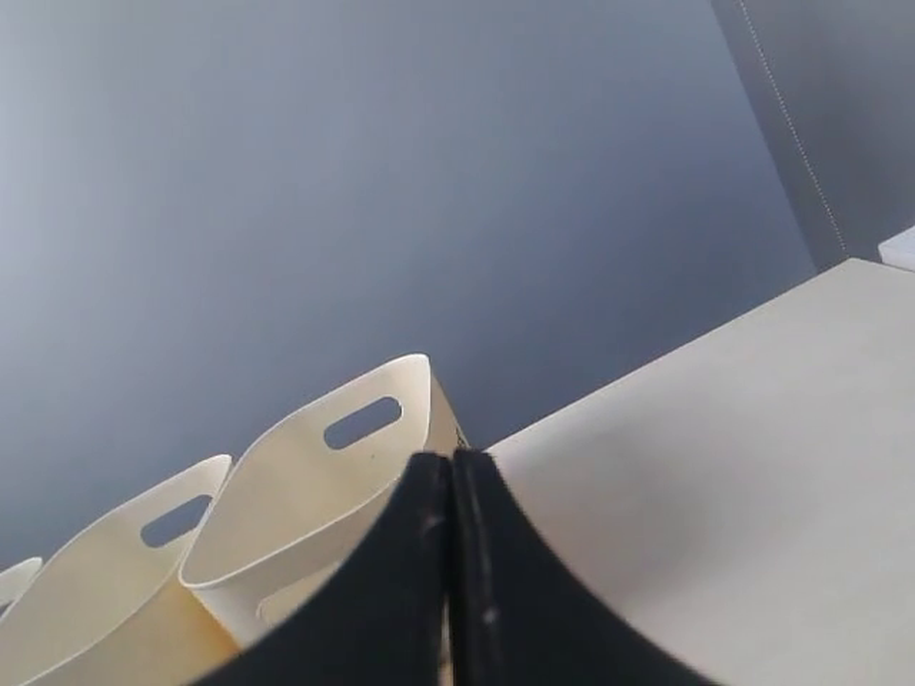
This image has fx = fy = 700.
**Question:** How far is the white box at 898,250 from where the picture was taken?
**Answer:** approximately 61.4 centimeters

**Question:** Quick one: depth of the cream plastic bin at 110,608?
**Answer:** approximately 60.9 centimeters

